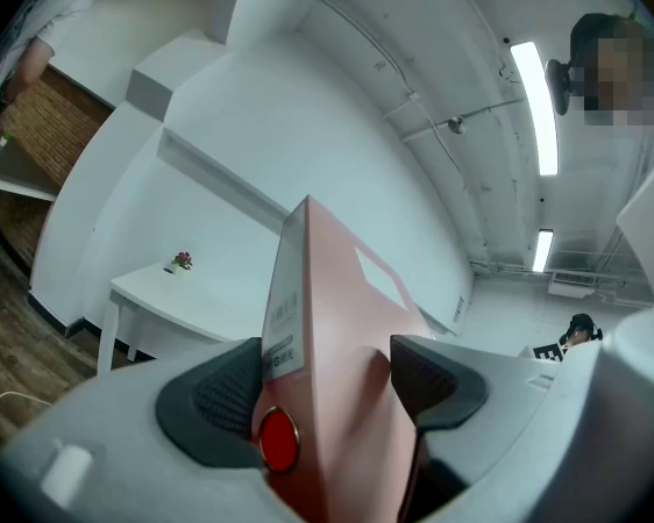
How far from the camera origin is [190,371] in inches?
1.82

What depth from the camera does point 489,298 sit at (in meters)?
3.460

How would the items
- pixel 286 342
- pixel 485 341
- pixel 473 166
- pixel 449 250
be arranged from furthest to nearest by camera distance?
pixel 485 341 > pixel 449 250 > pixel 473 166 > pixel 286 342

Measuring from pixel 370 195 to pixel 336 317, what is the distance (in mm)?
1745

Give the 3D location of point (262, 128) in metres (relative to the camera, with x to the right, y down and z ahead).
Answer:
(-0.478, -0.967, 1.047)

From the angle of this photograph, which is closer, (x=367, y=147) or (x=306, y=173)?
(x=306, y=173)

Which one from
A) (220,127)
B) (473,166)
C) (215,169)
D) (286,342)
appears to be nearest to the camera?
(286,342)

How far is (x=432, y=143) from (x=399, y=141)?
41.4 centimetres

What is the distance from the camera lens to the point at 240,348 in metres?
0.070

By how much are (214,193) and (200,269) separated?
548 mm

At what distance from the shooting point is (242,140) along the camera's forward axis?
39.10 inches

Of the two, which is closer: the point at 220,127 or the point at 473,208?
the point at 220,127

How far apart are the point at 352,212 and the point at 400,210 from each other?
30.15 inches

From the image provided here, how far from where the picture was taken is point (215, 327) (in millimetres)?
1087

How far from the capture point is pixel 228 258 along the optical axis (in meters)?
1.186

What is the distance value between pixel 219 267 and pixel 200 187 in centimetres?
59.2

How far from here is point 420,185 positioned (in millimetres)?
2120

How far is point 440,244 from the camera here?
100.20 inches

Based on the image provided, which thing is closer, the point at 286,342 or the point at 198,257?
the point at 286,342

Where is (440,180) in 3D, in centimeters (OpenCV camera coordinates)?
(167.0, -118.5, 215.8)

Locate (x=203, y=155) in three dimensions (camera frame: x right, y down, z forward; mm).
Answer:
(-835, -704, 920)

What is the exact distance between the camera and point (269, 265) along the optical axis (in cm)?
135.0

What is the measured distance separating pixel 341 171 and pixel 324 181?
0.739ft
